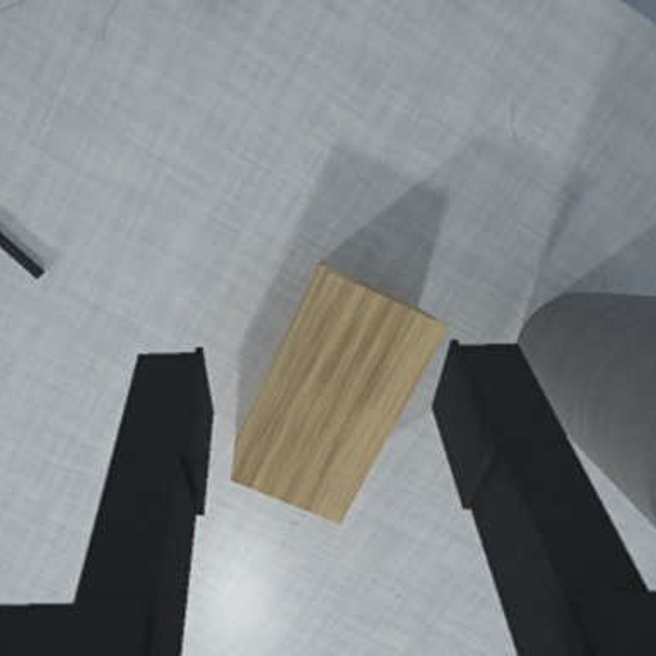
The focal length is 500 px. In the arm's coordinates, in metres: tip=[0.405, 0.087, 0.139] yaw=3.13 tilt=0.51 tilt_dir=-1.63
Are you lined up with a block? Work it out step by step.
Block: pixel (333, 393)
Where the gripper would land: (297, 306)
Error right in the image ≈ 0.010 m
Error up in the image ≈ -0.024 m
Image right, in the arm's axes = (cos(yaw), sin(yaw)) = (cos(3.13), sin(3.13)) = (-1.000, 0.012)
Image up, in the arm's axes = (-sin(yaw), cos(yaw)) = (-0.012, -1.000)
Move = error right * image right + error up * image up = 0.010 * (-1.000, 0.012) + (-0.024) * (-0.012, -1.000) = (-0.010, 0.024) m
New position = tip + move = (0.405, 0.087) + (-0.010, 0.024) = (0.395, 0.111) m
Length of the move = sqrt((-0.010)^2 + 0.024^2) = 0.026 m
Lined up (within 0.02 m)? 0.026 >= 0.02, so no
